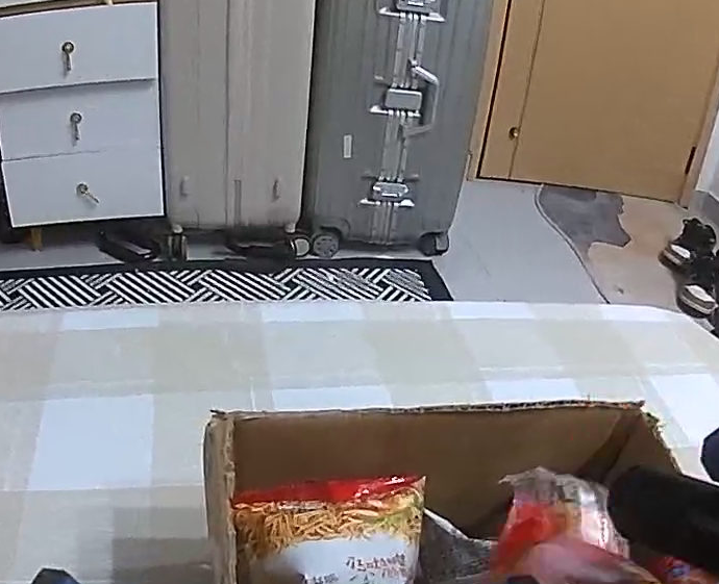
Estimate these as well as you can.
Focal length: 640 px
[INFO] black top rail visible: No.
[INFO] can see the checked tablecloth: Yes.
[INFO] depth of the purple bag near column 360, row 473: Not in view.
